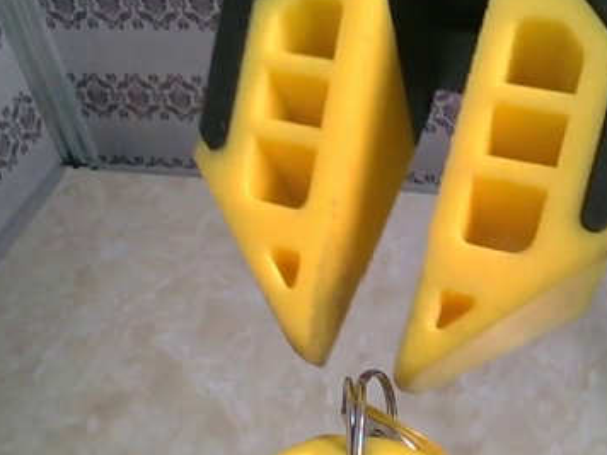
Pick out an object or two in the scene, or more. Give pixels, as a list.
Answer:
- thin silvery keyring (358, 406)

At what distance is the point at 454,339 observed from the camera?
96 millimetres

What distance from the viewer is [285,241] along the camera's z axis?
0.345ft

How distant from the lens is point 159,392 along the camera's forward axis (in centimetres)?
64.3

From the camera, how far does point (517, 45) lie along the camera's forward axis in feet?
0.315

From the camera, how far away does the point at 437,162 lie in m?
0.862

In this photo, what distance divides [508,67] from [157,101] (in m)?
0.858

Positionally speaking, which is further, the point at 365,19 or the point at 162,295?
the point at 162,295

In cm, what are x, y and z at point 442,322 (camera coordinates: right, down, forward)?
(2.1, 1.4, 9.9)

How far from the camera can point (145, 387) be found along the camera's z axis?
2.128 ft

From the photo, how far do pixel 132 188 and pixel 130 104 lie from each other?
12.4 centimetres

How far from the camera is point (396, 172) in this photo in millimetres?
137

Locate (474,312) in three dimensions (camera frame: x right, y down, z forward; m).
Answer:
(0.025, 0.012, 0.095)

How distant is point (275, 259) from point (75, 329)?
659 millimetres

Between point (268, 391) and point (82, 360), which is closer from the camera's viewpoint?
point (268, 391)

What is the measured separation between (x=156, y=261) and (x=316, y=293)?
2.275ft

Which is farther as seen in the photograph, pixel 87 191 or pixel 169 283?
pixel 87 191

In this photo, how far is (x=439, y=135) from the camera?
2.734 ft
